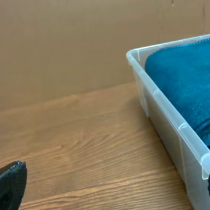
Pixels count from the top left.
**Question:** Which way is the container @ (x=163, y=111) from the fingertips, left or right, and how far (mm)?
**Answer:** I'd say 54 mm right.

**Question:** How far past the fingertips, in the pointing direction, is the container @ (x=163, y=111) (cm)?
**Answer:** Roughly 12.4 cm ahead of the tips.

